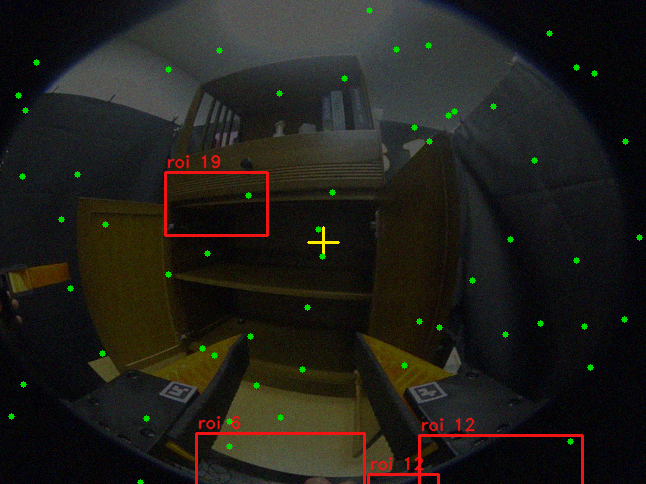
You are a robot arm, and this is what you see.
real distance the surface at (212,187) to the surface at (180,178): 12.4 cm
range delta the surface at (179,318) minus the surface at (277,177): 8.7 cm
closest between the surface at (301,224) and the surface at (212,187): The surface at (212,187)
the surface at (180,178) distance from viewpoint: 45.0 cm
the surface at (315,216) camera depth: 74.1 cm
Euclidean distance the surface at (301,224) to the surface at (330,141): 40.3 cm
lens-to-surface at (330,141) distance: 39.5 cm
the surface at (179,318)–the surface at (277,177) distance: 53.3 cm
